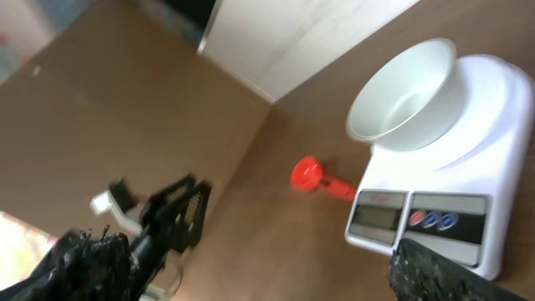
forward distance from fingertips along the approach axis to the white scale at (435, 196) = 132 mm
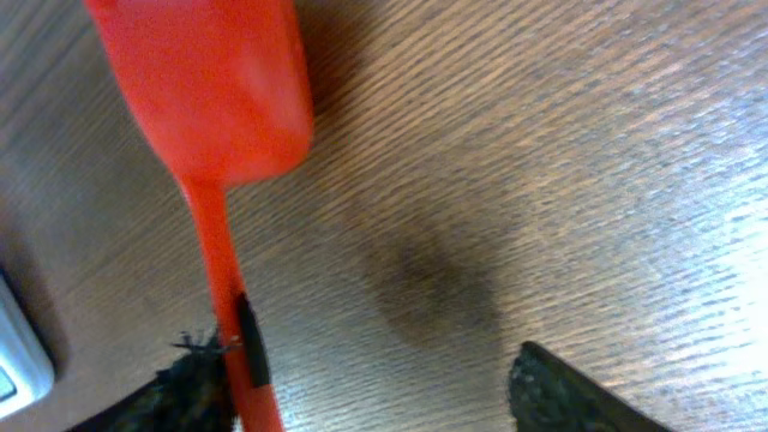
forward distance from fingertips along the approach axis to the scale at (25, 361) = 59 mm
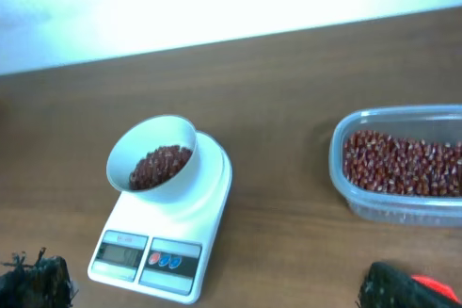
forward distance from fingertips along the approach axis to the bowl at (441, 124) = 230 mm
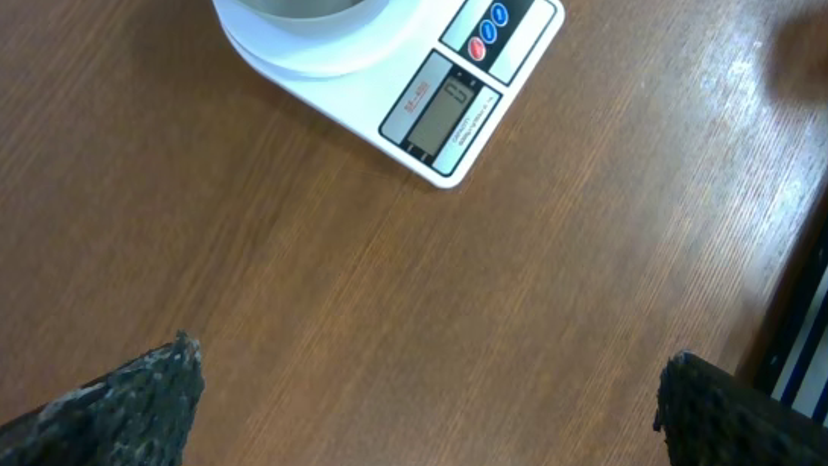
forward distance from fingertips along the approach axis to the red button = 268 mm
